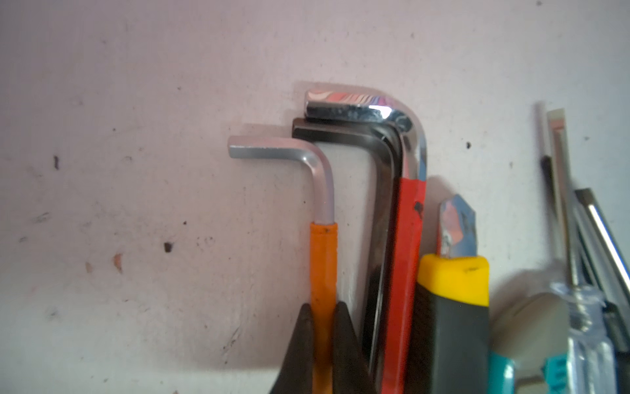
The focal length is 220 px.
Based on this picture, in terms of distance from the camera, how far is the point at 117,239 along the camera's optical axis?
3.68 inches

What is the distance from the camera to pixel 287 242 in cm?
9.6

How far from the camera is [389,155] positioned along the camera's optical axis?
91 millimetres

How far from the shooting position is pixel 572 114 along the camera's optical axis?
0.318ft

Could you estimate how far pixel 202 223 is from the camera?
94 millimetres

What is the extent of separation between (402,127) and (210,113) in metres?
0.079

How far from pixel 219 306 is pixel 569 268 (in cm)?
15.5

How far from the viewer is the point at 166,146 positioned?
9.2 centimetres

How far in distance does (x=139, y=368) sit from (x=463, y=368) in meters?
0.137

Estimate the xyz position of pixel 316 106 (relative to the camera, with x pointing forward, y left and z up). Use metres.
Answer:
(0.086, 0.000, 0.032)

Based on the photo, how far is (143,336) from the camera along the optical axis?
0.316 feet

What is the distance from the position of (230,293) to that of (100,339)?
6.0 cm

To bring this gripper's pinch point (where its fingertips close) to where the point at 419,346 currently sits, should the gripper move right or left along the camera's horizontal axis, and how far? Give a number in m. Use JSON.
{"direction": "right", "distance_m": 0.041}

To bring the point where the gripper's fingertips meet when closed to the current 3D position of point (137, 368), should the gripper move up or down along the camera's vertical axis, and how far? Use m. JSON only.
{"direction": "down", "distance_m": 0.022}

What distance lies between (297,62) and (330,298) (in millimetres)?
92

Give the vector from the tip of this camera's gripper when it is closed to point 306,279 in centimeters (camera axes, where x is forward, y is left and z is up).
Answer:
(0.4, 0.4, 1.5)

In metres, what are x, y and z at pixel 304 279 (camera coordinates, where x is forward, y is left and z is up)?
(0.098, 0.006, -0.036)

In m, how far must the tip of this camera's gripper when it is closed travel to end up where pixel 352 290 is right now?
0.020

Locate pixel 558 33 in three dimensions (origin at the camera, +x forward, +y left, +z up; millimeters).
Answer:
(95, -104, 65)

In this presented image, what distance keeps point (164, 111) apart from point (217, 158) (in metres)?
0.028

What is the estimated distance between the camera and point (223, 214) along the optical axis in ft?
0.310

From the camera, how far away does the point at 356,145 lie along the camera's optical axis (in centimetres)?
9.3
